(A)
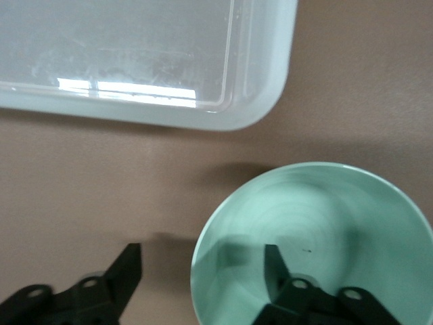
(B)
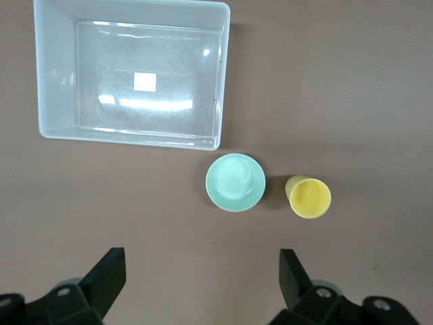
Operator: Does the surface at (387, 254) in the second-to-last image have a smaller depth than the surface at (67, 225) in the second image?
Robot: yes
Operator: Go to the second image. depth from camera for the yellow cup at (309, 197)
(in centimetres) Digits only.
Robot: 54
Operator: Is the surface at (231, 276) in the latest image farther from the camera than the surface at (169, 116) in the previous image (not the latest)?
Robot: yes
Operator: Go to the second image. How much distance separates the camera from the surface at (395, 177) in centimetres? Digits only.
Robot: 56
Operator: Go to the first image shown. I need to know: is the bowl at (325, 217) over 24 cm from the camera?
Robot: no
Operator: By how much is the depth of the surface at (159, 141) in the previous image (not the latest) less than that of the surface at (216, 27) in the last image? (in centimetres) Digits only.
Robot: 34
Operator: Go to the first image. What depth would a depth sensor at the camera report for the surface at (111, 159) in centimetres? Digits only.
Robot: 17
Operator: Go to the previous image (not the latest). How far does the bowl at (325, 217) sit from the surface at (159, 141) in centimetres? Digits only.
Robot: 12
